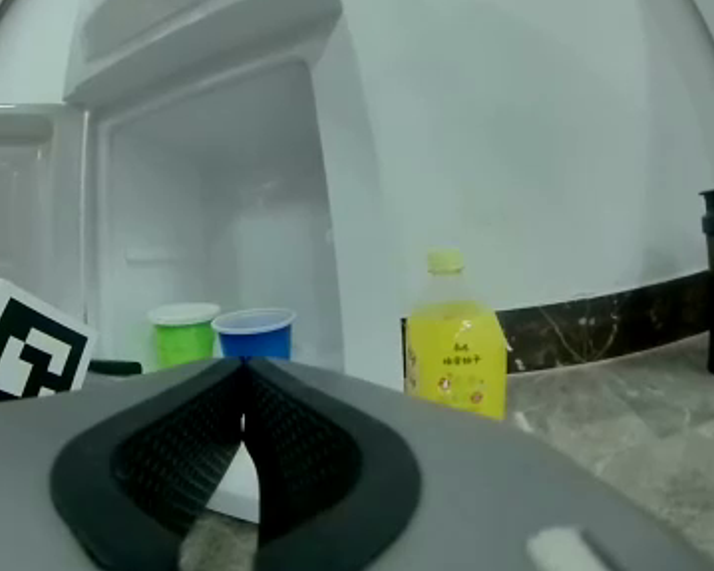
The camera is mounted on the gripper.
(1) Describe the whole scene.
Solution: A dark gripper is in the foreground, facing an open white compartment with a green container and a blue container in front of it. To the right, a yellow bottle stands by a white wall with a dark baseboard, above a grey floor. Part of a black-and-white square marker shows at the left edge.
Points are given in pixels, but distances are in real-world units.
(2) Pixel column 442, row 122 from pixel column 406, row 239, distance? Answer in a sentence.
Solution: My estimate is 6.7 inches.
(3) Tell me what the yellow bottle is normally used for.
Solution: Holding a liquid, such as a drink
(4) Which object has the greater depth, pixel column 406, row 239 or the yellow bottle near column 454, row 337? Answer in a sentence.
Solution: That would be pixel column 406, row 239.
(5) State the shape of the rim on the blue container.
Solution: The rim is round, appearing as a flattened oval from this angle.
